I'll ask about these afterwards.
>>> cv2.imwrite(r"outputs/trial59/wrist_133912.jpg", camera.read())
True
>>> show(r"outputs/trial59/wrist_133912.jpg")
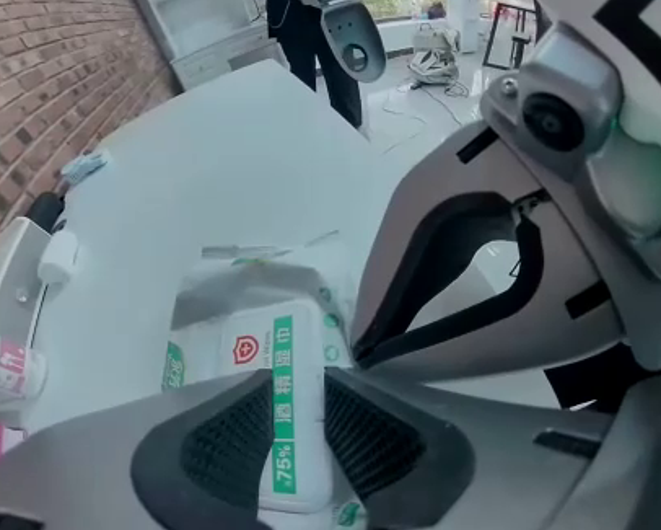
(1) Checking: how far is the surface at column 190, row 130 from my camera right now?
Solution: 36.4 centimetres, roughly.
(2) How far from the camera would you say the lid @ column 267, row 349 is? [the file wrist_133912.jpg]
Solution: Looks like 11.2 centimetres.
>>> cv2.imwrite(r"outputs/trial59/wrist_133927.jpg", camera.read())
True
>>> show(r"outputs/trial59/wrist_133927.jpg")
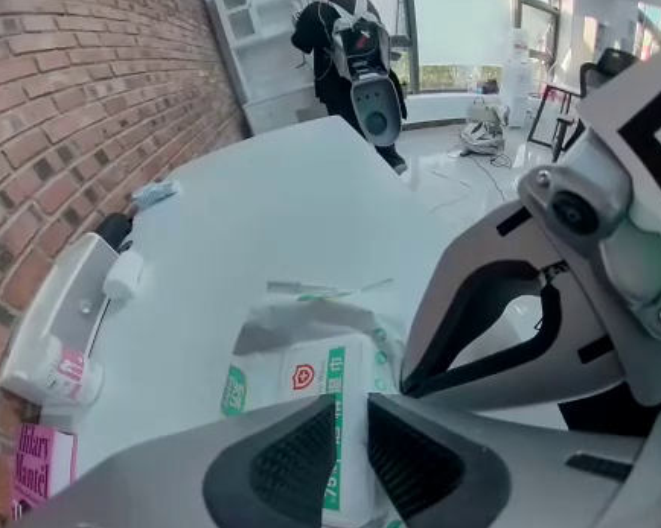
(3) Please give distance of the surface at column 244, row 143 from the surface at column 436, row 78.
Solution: About 309.3 centimetres apart.
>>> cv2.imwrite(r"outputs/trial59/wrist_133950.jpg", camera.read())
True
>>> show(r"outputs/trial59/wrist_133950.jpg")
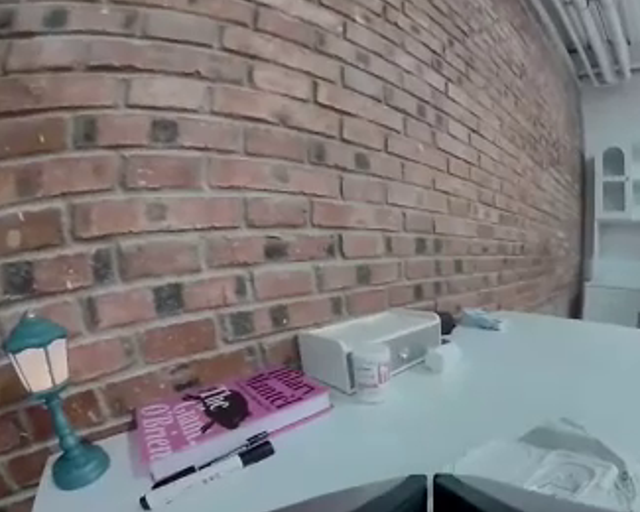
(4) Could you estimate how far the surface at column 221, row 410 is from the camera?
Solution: I'd estimate 35.4 centimetres.
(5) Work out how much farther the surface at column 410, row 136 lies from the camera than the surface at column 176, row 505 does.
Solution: 49.1 centimetres farther.
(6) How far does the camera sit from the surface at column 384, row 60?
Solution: Depth: 66.7 centimetres.
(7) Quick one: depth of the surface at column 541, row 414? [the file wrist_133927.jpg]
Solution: About 9.7 centimetres.
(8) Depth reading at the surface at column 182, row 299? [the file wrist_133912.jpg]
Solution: 13.2 centimetres.
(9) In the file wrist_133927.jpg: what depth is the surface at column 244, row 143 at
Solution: 67.1 centimetres.
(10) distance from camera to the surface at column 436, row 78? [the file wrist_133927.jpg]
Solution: It's about 236.9 centimetres away.
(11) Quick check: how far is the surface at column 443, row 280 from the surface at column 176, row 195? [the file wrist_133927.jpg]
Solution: Somewhere around 60.8 centimetres.
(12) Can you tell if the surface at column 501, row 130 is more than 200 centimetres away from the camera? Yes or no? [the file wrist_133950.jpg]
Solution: No.
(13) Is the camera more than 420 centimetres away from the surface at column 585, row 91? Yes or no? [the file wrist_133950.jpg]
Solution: No.
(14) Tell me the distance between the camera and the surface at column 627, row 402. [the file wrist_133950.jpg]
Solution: 22.3 centimetres.
